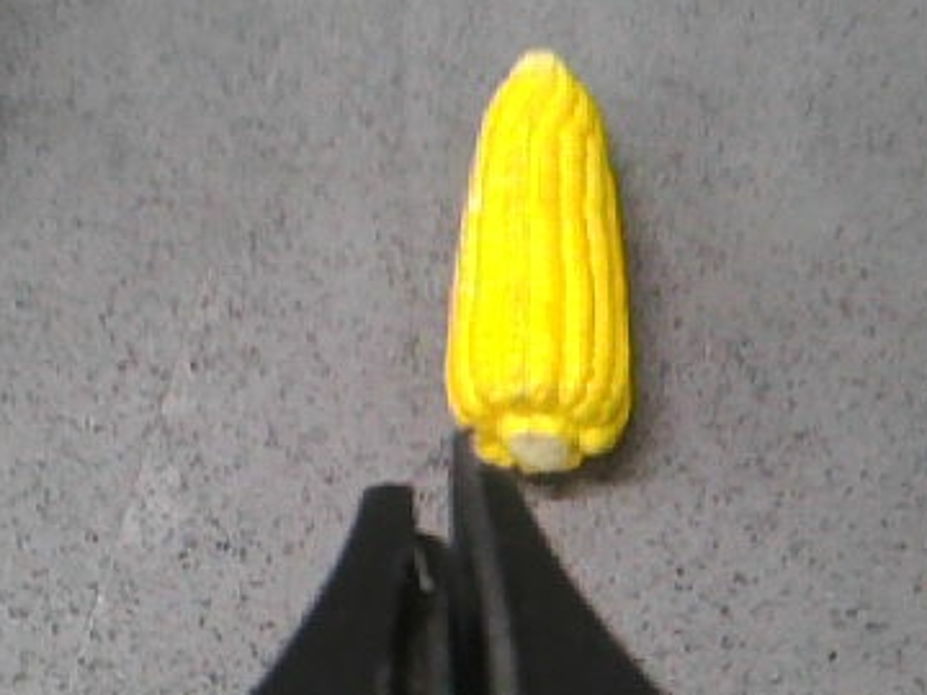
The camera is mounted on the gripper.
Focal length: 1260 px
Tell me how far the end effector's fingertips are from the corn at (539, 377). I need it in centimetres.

approximately 21.5 cm

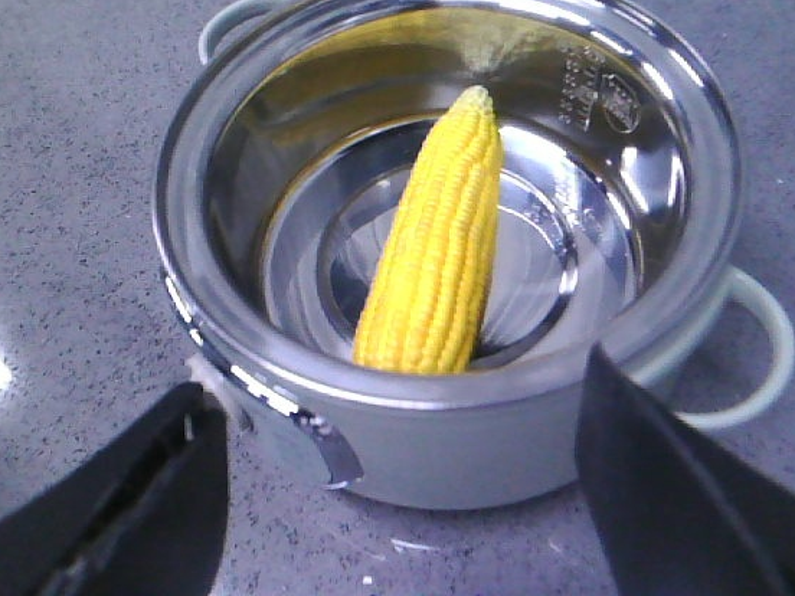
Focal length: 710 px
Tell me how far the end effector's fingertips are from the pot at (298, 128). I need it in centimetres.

approximately 27.0 cm

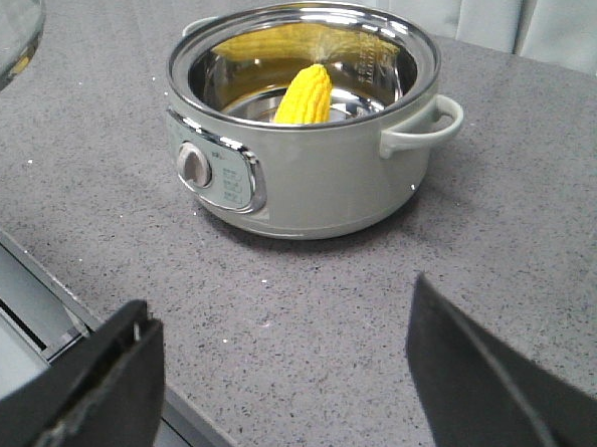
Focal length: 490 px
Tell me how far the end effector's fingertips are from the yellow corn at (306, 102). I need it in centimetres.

approximately 36.5 cm

